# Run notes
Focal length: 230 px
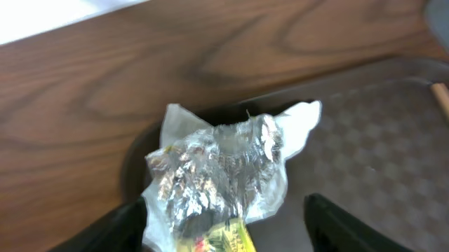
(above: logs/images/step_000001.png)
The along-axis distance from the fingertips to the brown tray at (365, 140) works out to ten centimetres.
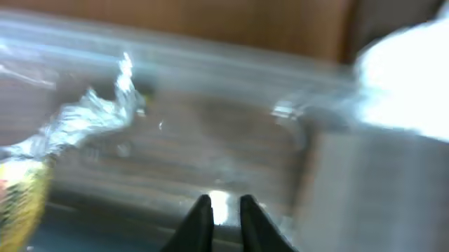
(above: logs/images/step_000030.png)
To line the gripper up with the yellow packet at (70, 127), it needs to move thirteen centimetres left.
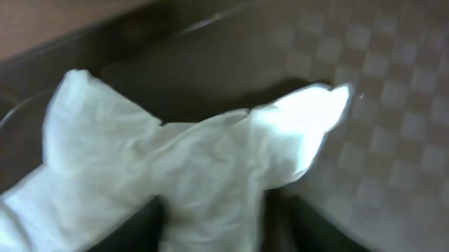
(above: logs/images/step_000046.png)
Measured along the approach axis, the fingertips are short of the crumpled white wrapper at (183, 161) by one centimetre.
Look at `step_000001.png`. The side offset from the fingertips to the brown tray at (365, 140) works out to twelve centimetres right.
